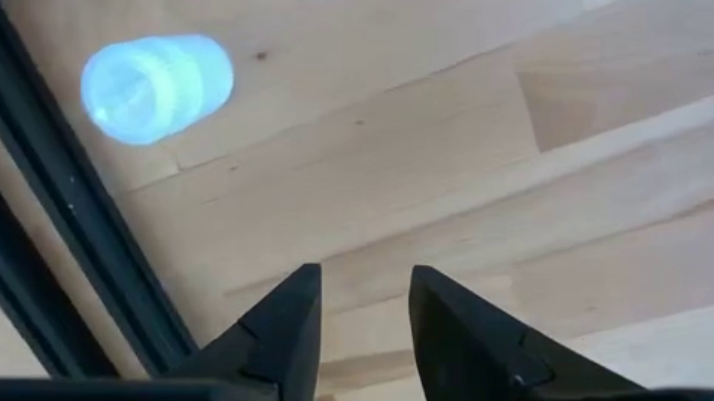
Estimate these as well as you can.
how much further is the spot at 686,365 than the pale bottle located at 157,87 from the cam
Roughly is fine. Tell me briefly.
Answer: It's 9cm deeper.
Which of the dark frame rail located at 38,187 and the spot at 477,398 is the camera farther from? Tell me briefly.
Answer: The dark frame rail located at 38,187 is farther.
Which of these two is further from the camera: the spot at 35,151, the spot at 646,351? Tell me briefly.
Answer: The spot at 646,351 is the more distant one.
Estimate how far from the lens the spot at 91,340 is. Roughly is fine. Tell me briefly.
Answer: Somewhere near 25cm.
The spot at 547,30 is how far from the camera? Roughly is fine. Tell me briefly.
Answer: I'd estimate 19cm.
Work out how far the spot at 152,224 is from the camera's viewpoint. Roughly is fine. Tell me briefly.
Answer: Depth: 23cm.
